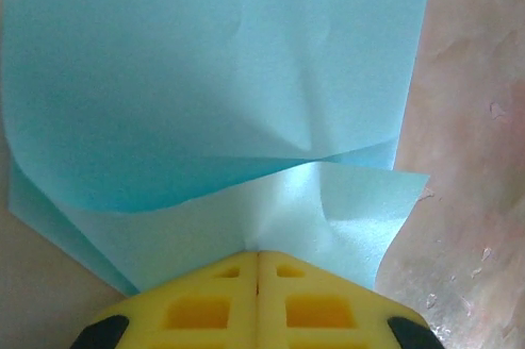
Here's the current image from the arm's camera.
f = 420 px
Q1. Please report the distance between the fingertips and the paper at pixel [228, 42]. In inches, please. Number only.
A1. 2.0

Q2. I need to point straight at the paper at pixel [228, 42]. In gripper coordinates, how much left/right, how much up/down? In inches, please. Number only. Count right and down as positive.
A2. (-0.2, -2.0)

